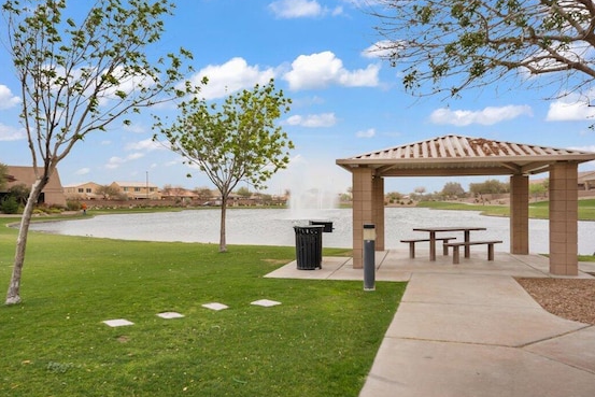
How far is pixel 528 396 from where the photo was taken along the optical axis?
4.09 m

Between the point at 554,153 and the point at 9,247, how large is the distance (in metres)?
19.1

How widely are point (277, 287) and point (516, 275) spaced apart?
17.5ft

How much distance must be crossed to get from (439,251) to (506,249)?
354 centimetres

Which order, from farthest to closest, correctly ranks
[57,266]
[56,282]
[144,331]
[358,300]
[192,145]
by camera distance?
1. [192,145]
2. [57,266]
3. [56,282]
4. [358,300]
5. [144,331]

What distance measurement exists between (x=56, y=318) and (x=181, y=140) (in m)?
10.1

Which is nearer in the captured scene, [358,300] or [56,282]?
[358,300]

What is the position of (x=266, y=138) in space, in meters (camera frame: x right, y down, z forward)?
(-1.01, -1.96, 16.08)

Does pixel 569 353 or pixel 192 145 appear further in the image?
pixel 192 145

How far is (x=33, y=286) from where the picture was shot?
32.3ft

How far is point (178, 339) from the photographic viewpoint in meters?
5.75

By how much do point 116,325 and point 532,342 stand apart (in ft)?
16.8

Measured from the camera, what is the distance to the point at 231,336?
5.84 meters

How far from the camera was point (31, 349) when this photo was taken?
5.46 meters

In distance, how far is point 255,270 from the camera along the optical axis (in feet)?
38.0

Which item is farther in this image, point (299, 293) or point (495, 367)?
point (299, 293)

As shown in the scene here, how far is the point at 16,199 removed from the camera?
61813 millimetres

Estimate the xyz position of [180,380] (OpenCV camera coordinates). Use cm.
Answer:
(-105, 163, 444)

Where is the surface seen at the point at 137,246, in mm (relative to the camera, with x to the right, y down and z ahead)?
(-6234, 1883, 19205)

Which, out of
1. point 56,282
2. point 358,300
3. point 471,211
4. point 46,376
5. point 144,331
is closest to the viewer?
point 46,376

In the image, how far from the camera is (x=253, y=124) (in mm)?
16159

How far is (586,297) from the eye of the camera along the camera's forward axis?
833 cm

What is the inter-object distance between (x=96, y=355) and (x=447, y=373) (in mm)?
3550
